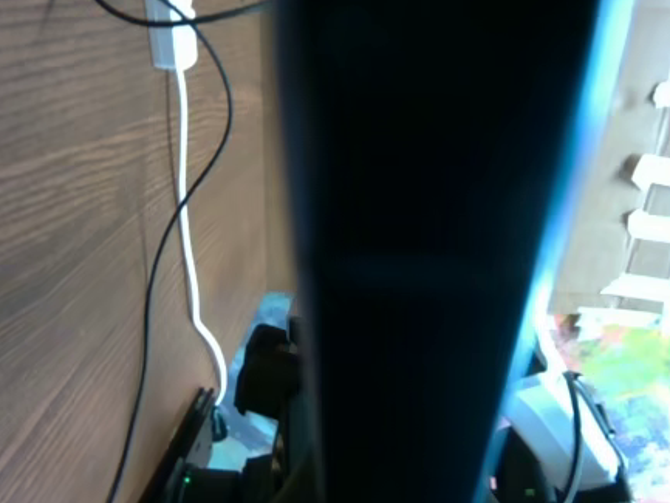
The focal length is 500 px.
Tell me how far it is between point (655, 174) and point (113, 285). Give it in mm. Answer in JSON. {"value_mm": 959}
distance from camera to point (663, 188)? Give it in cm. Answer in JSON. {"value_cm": 93.4}
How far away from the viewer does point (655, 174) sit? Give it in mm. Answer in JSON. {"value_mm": 926}
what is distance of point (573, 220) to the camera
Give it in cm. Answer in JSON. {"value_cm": 97.8}
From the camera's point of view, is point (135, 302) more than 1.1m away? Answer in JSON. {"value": false}
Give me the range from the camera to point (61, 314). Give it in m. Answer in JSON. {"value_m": 0.380}
